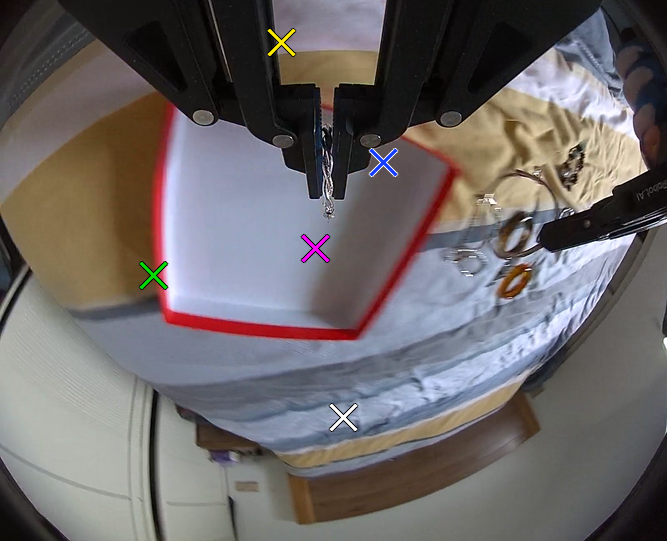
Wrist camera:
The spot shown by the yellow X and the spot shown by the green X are 22.7 cm apart.
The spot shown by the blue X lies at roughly 19.5 cm from the camera.
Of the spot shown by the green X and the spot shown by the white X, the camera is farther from the spot shown by the white X.
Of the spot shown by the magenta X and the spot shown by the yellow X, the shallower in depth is the spot shown by the yellow X.
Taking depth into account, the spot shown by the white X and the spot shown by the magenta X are 62.2 cm apart.
